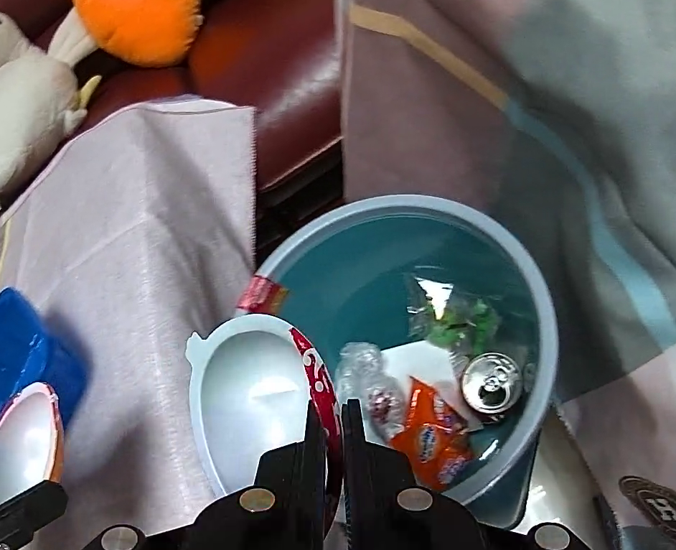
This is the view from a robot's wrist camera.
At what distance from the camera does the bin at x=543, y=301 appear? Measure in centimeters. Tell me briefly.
The camera is separated from the bin at x=543, y=301 by 25 cm.
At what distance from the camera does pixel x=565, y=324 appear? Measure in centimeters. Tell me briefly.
The camera is separated from pixel x=565, y=324 by 27 cm.
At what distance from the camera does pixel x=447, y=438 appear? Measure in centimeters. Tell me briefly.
The camera is separated from pixel x=447, y=438 by 35 cm.
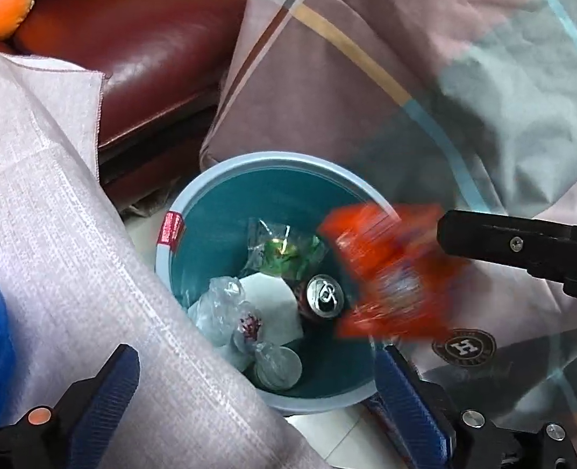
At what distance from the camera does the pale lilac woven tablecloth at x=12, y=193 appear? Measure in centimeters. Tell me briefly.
The camera is separated from the pale lilac woven tablecloth at x=12, y=193 by 15 cm.
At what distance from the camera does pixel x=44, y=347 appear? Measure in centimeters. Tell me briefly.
The camera is separated from pixel x=44, y=347 by 12 cm.
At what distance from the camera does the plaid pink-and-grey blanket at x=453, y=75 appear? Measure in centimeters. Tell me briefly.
The camera is separated from the plaid pink-and-grey blanket at x=453, y=75 by 22 cm.
